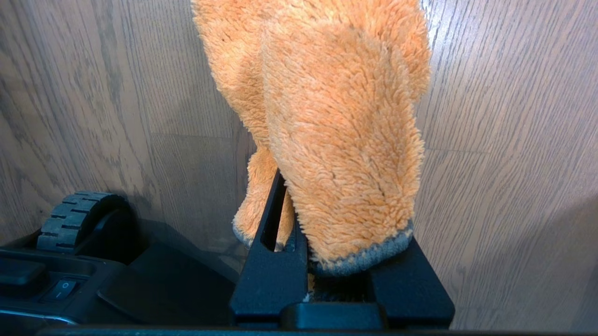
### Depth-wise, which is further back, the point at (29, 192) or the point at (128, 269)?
point at (29, 192)

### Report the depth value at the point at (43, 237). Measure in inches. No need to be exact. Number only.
15

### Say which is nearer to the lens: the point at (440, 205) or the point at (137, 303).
point at (137, 303)

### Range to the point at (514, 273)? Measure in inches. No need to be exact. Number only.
19

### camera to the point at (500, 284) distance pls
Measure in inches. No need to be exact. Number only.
19

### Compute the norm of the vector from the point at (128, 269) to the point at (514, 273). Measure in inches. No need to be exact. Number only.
22

